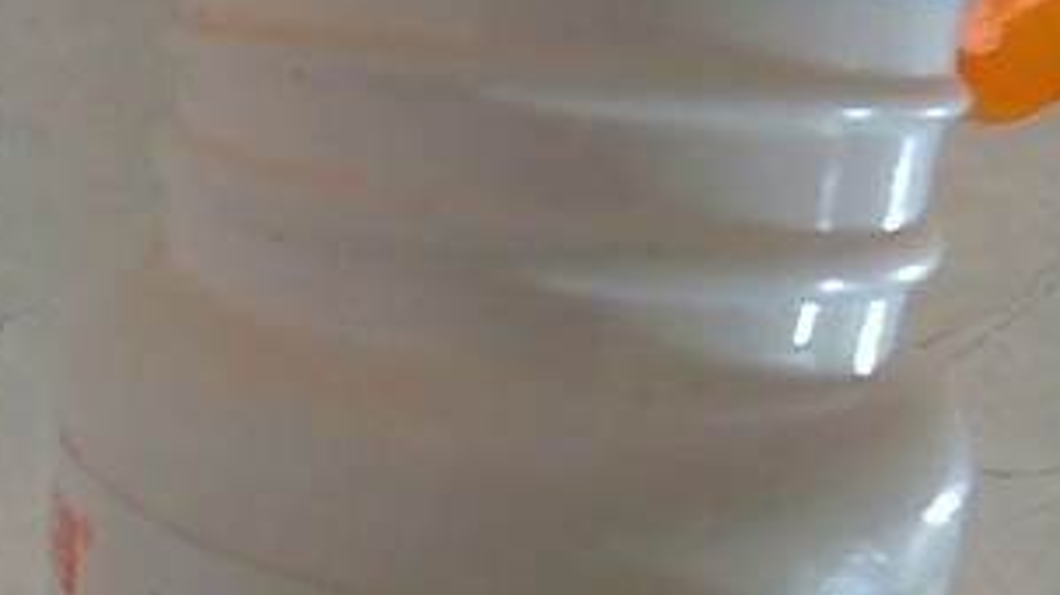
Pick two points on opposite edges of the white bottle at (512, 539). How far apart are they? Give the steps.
Real span ≈ 4.5 cm
Opposite edges: (50, 514), (951, 564)
Apparent span = √((951 − 50)² + (564 − 514)²) = 902 px
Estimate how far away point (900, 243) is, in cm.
6.5
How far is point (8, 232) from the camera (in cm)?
11.5
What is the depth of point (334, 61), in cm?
6.0
